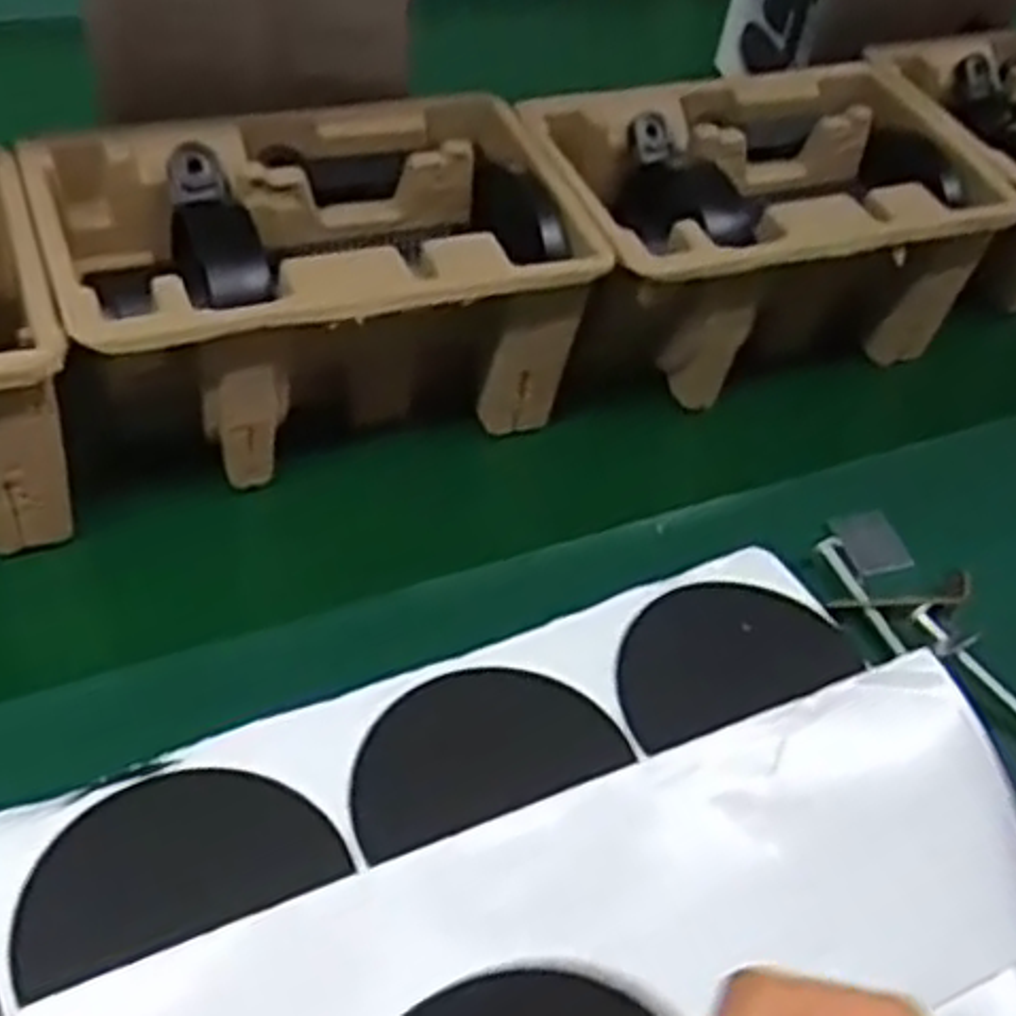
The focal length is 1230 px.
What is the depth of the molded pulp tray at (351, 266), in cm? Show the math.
Opposite edges: (62, 326), (611, 247)
Physical size ≈ 25.1 cm
Size in pixels = √((611 − 62)² + (326 − 247)²) = 555 px
Distance from the camera = focal length × physical size ÷ size in pixels = 1230 × 25.1 ÷ 555 = 55.6 cm
